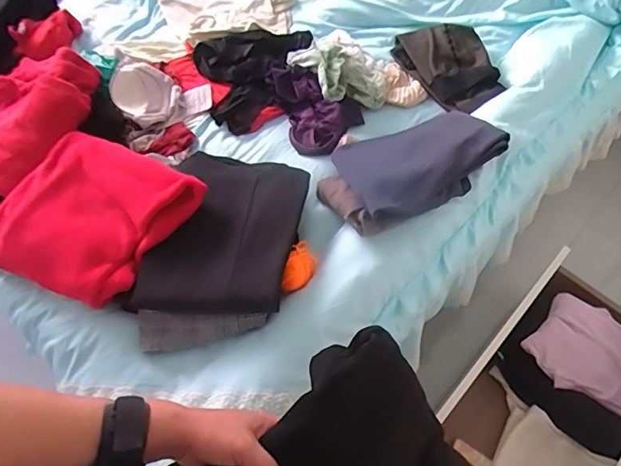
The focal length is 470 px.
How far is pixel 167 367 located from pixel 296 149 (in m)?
0.481

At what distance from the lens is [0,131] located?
3.048 ft

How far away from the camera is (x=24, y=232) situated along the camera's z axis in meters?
0.819

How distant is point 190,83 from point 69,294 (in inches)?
20.70

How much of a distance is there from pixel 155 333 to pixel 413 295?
448 millimetres

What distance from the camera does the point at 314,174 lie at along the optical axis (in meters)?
0.944

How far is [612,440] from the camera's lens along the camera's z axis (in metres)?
1.047

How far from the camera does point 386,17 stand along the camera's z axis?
117.9cm

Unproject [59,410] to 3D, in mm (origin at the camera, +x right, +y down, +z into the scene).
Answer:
(-200, 141, 403)

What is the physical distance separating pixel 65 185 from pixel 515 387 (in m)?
1.103

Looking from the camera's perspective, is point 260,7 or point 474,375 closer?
point 474,375

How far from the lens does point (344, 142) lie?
0.990 m

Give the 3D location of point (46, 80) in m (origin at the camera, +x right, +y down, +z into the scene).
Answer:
(-0.506, -0.296, 0.943)

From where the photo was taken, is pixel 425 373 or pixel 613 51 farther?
pixel 425 373

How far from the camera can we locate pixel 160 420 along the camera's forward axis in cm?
43.3

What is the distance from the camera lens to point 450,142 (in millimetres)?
897

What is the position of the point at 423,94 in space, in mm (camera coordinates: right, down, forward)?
(260, -318, 1053)

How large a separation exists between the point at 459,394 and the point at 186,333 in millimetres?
608

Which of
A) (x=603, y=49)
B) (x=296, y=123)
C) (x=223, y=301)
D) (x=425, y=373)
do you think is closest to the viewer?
(x=223, y=301)

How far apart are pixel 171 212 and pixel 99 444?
0.468 metres

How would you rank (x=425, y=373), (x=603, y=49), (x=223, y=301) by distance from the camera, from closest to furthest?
(x=223, y=301)
(x=603, y=49)
(x=425, y=373)

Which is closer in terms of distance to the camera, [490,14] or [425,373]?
[490,14]

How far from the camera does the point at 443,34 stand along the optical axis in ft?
3.593
